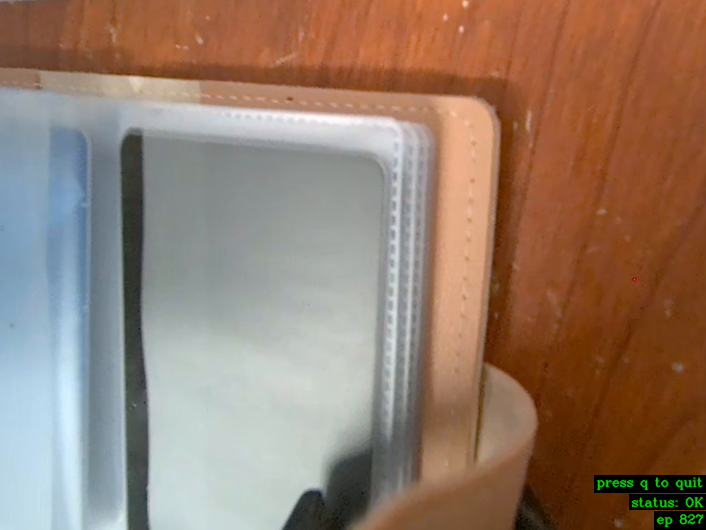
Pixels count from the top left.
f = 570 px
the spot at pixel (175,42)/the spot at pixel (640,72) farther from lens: The spot at pixel (175,42).
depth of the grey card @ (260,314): 10 cm.
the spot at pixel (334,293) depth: 9 cm.
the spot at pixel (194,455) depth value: 12 cm.
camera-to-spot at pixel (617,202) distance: 8 cm.
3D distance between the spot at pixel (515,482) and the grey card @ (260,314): 5 cm.
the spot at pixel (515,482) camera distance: 8 cm.
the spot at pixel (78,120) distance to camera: 11 cm.
